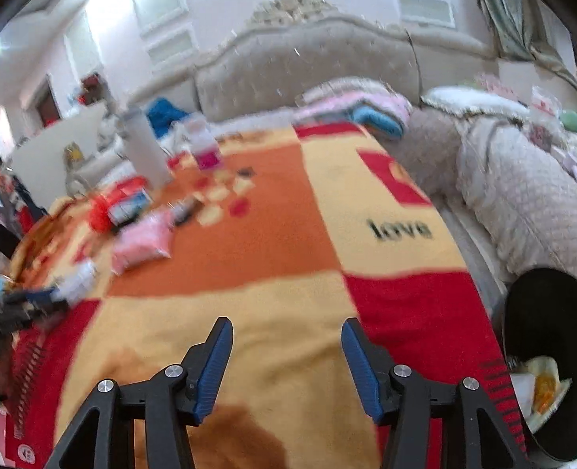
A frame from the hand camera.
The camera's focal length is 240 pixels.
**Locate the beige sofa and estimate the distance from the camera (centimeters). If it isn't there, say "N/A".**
(313, 76), 127.7 centimetres

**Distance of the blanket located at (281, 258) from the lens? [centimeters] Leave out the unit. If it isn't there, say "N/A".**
19.6

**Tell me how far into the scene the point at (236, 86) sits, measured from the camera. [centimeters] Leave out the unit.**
137.9

